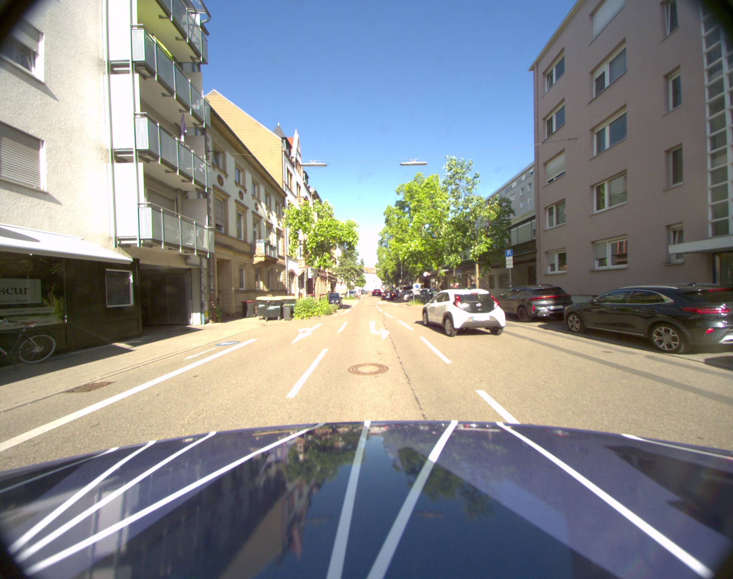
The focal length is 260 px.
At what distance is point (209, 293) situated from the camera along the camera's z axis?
42.7 ft

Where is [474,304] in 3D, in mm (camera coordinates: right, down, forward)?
(3060, 337, 7429)

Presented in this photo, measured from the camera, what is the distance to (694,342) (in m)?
5.25

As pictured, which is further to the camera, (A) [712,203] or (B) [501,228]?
(B) [501,228]

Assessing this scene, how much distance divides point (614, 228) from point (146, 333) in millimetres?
20911

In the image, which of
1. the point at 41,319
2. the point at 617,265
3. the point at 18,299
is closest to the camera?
the point at 18,299

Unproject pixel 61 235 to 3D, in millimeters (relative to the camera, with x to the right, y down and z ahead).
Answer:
(-8206, -1510, 6899)

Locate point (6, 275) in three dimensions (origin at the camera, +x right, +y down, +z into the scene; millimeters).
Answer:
(-10024, -478, 7141)

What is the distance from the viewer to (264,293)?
65.3ft

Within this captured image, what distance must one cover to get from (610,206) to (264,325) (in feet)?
58.3

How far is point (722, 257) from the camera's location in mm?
8110

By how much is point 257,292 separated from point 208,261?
18.6 ft

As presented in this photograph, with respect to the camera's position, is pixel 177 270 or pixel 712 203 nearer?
pixel 712 203

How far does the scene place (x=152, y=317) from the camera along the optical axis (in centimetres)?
1232

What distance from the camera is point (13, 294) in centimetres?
595

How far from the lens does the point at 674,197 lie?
919 cm

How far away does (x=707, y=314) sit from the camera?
5.11 metres

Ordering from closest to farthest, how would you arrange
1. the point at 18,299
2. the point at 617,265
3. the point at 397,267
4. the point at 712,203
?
the point at 18,299, the point at 712,203, the point at 617,265, the point at 397,267

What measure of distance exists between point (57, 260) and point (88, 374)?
2576 millimetres

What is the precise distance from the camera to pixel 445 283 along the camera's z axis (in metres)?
46.5

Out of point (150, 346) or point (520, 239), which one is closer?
point (150, 346)

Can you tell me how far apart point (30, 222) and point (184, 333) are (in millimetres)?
5733

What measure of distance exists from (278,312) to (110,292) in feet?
23.9
